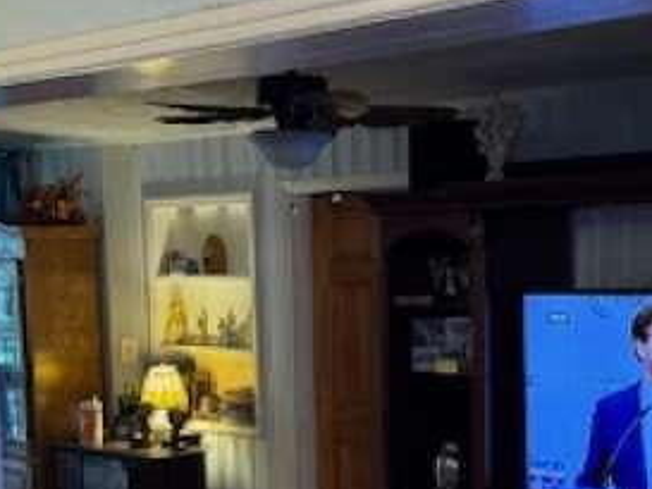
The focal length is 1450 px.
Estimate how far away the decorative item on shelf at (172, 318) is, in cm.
749.2
